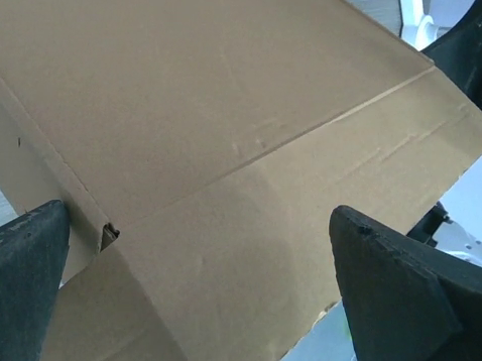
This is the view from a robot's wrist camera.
Sideways distance, fingertips to the plain brown corrugated cardboard box located at (177,91)? Give it in centimeters. A rough figure will do.
left by 1 centimeter
Along the approach direction, how far is the plain brown corrugated cardboard box located at (177,91) past the fingertips? Give it in centimeters. A rough figure will do.
roughly 5 centimeters
